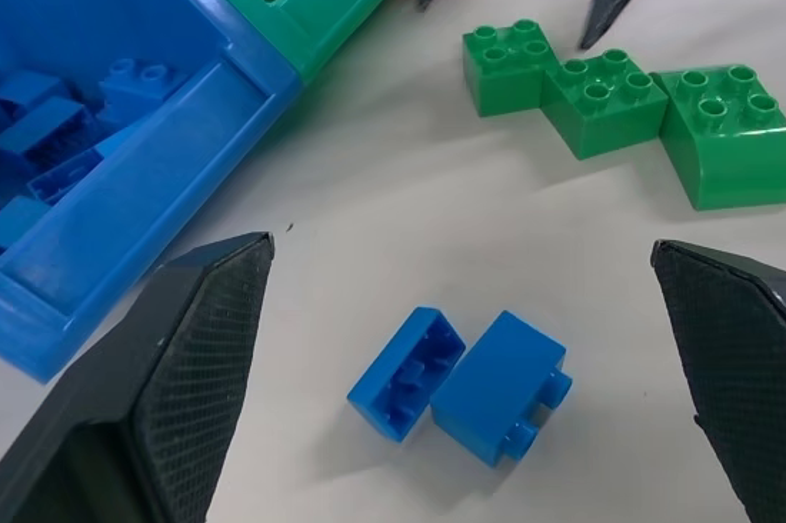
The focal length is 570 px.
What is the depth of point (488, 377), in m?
0.136
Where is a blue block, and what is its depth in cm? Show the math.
Pixel: (512, 375)
Endpoints: (463, 445), (546, 336)
Apparent size = √((546 - 463)² + (445 - 336)²) = 137 px
Physical size ≈ 3.3 cm
Depth = focal length × physical size / apparent size = 570 × 3.3 / 137 = 13.7 cm
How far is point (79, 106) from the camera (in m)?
0.221
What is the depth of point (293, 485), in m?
0.138
